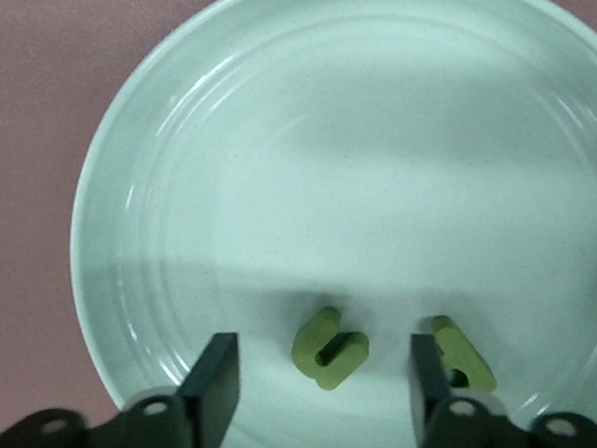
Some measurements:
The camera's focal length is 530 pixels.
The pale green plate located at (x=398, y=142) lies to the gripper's right.
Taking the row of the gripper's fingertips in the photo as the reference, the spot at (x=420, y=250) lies above it.
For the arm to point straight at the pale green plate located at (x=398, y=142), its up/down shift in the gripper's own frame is 7.3 cm up.
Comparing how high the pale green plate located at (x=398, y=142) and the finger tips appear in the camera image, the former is higher.
